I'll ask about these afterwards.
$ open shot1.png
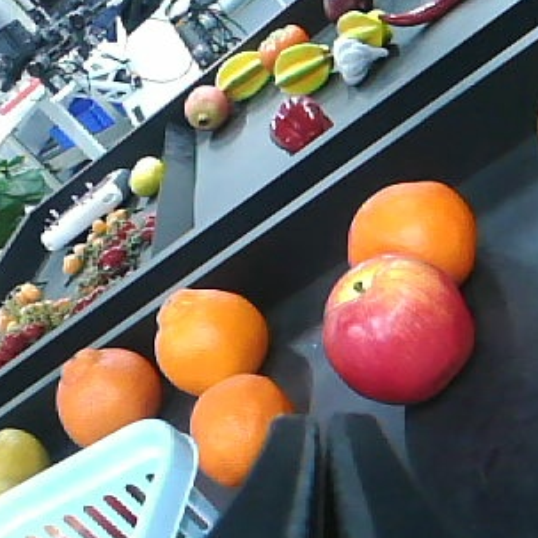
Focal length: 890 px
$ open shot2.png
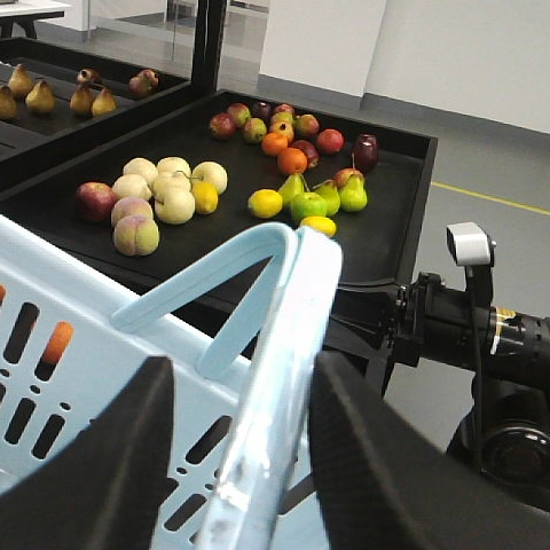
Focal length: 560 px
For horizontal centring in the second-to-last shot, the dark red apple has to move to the left.
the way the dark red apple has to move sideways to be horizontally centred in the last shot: right.
